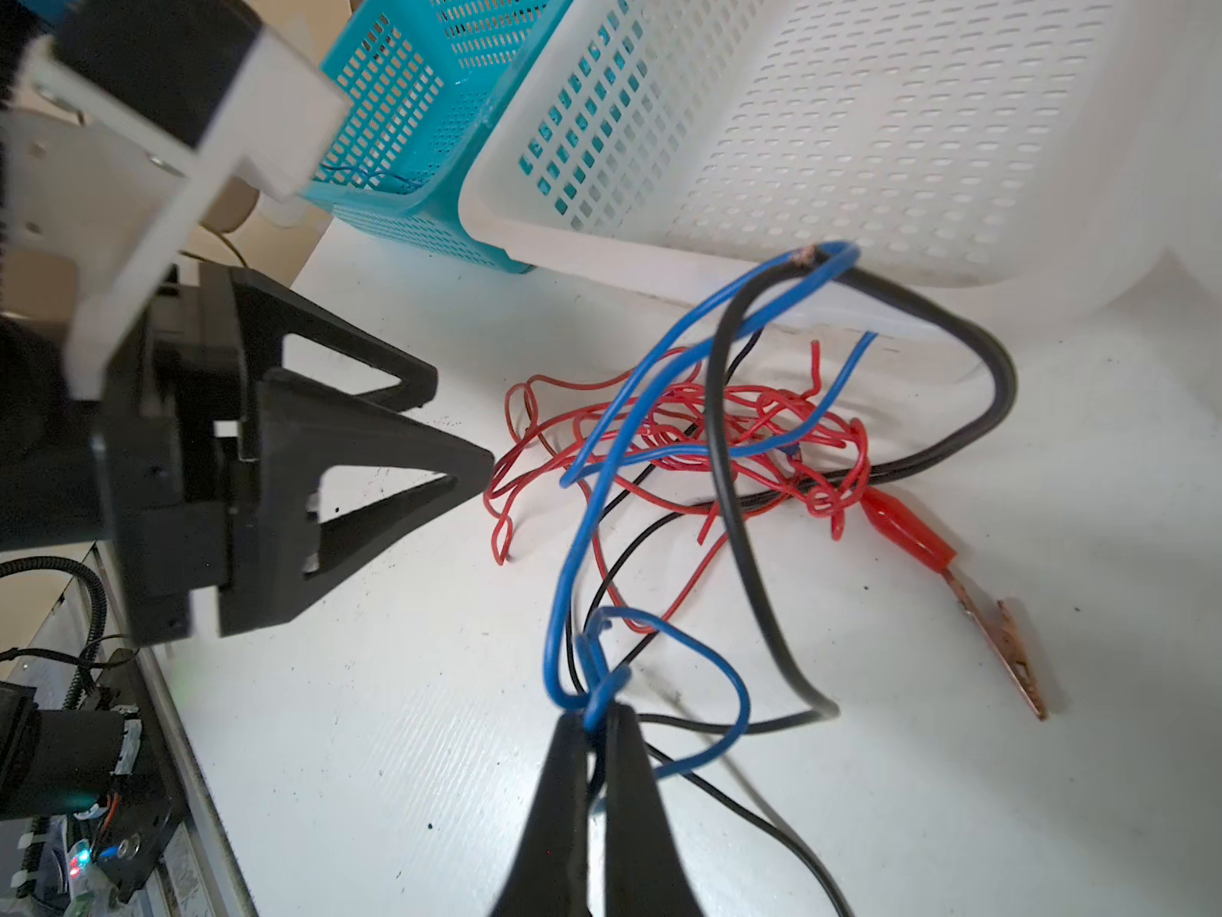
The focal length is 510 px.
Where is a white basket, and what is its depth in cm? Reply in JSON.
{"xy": [706, 135], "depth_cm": 33.1}
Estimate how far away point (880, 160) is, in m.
0.27
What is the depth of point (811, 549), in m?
0.22
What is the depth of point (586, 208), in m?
0.30
